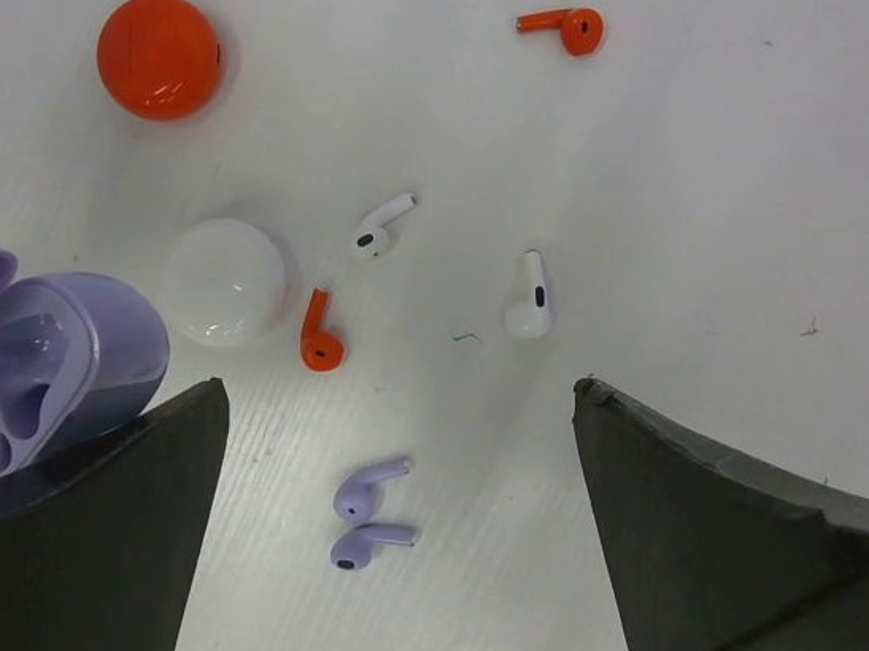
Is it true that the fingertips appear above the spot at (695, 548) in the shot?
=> yes
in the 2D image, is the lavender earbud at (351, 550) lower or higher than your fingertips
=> lower
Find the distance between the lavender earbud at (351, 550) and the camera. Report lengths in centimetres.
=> 23.0 cm
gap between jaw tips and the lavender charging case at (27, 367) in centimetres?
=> 7.9 cm
